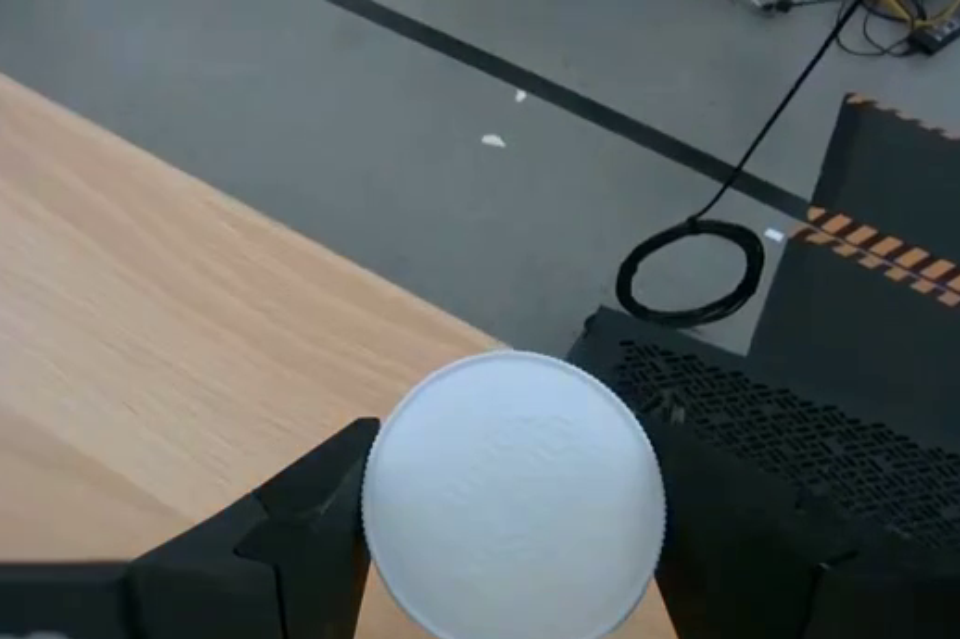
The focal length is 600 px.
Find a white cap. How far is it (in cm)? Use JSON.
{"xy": [516, 497], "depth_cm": 8.5}
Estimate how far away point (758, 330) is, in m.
1.345
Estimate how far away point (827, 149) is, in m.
1.585
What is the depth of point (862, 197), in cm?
152.9
